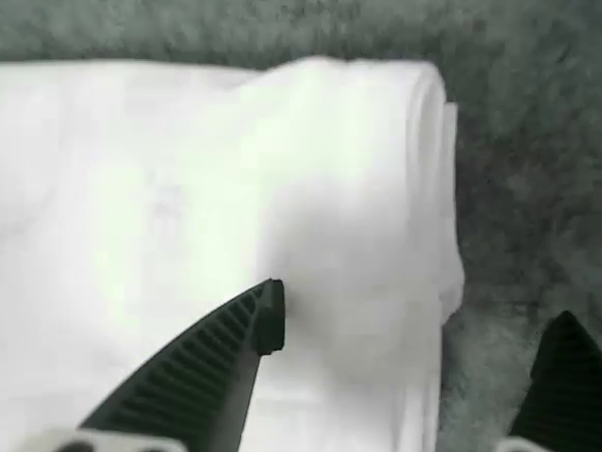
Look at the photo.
Looking through the camera, point column 486, row 289 is about fifteen centimetres away.
The estimated depth of point column 498, row 229 from the camera is fifteen centimetres.
Point column 123, row 262 appears at a camera distance of fifteen centimetres.
Comparing point column 601, row 425 and point column 68, row 294, the smaller distance from the camera belongs to point column 601, row 425.
Point column 490, row 327 sits fifteen centimetres from the camera.
In camera coordinates, point column 460, row 146 has a depth of fifteen centimetres.
